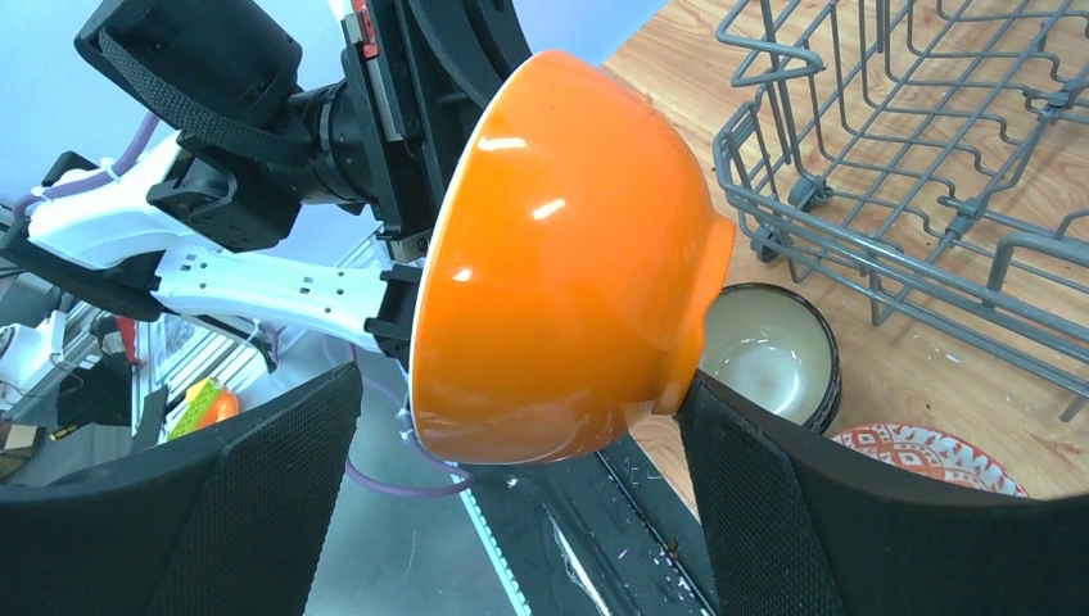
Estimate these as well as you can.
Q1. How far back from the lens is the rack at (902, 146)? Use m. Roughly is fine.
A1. The distance from the camera to the rack at (902, 146) is 0.47 metres.

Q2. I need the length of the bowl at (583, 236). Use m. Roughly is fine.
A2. The real-world length of the bowl at (583, 236) comes to approximately 0.09 metres.

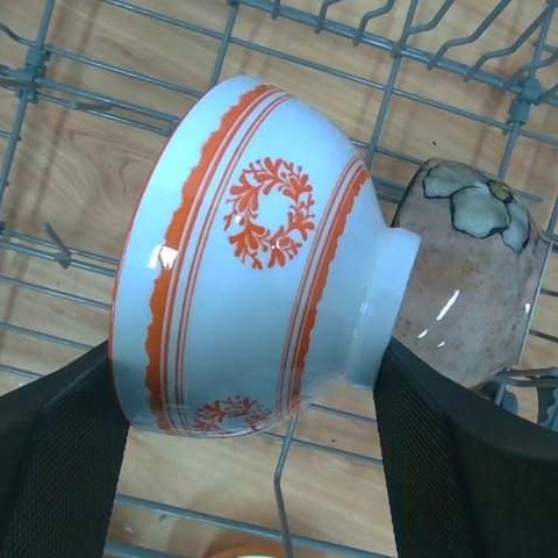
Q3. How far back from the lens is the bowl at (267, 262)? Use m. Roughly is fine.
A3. The distance from the camera to the bowl at (267, 262) is 0.11 metres.

